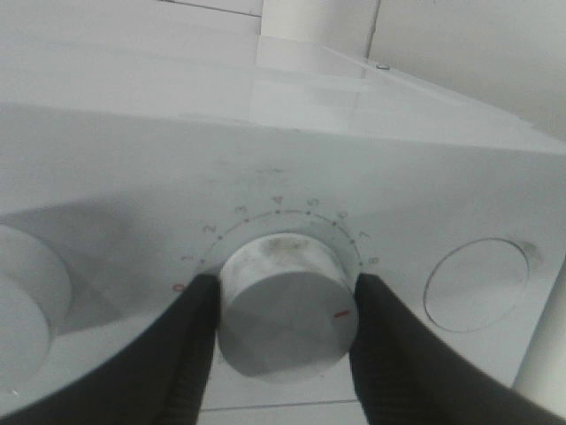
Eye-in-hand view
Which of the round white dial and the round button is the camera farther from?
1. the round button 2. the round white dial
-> 1
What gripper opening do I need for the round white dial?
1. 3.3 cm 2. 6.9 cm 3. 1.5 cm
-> 1
